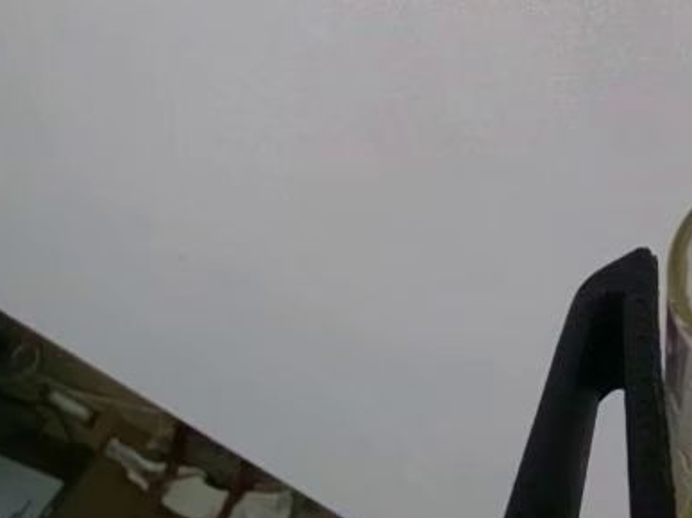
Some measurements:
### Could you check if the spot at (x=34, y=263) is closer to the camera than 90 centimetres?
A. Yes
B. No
A.

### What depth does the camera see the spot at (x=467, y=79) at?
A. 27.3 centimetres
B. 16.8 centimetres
A.

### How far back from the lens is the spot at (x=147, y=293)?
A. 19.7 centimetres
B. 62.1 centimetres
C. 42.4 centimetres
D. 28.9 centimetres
C.

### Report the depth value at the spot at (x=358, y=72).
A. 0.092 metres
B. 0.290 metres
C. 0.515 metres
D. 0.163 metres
B.

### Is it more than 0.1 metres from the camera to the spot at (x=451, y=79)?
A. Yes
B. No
A.

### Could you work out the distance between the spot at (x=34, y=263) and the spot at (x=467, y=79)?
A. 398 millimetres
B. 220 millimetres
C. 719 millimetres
B.

